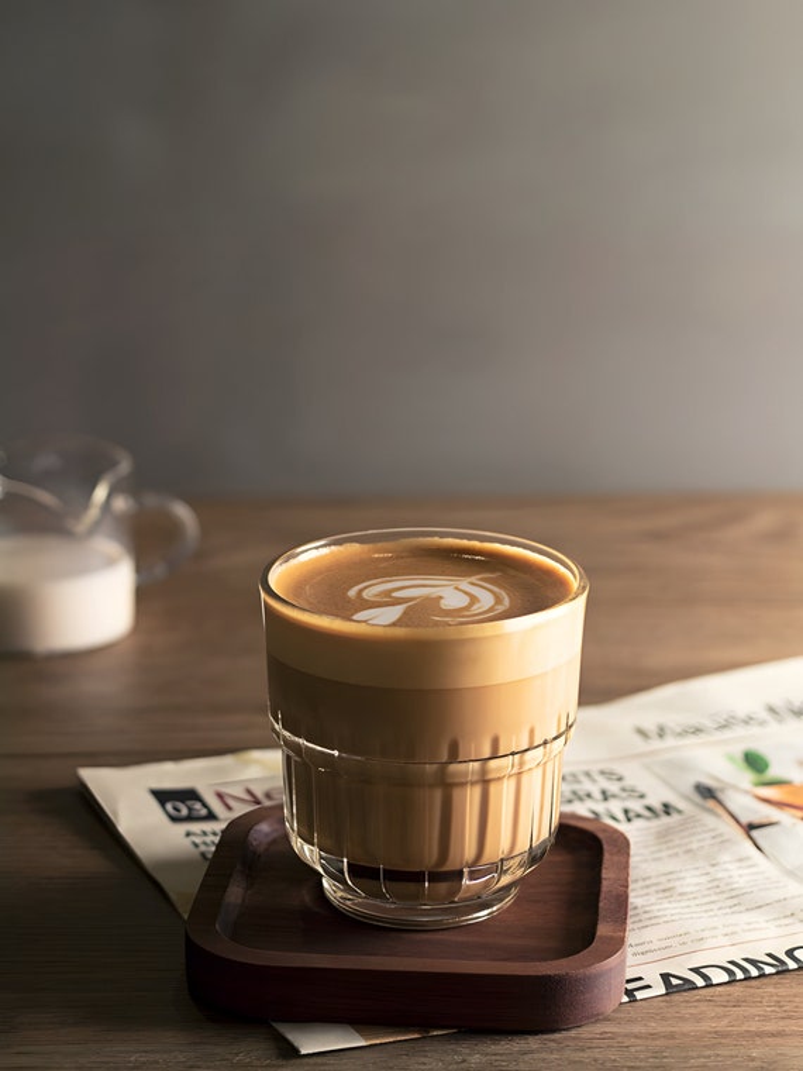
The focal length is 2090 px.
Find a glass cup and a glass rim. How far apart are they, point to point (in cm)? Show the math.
Glass cup: at (421, 720), depth ≈ 53.4 cm
Glass rim: at (420, 534), depth ≈ 60.3 cm
Gap across the image ≈ 4.8 cm
Depth gap = 60.3 - 53.4 = 6.9 cm
Distance = √(gap across the image² + depth gap²) = √(4.8² + 6.9²) = 8.4 cm
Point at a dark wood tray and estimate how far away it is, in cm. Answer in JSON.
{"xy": [406, 968], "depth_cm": 52.3}
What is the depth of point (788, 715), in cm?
72.6
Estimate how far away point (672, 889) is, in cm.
58.9
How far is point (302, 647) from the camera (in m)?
0.541
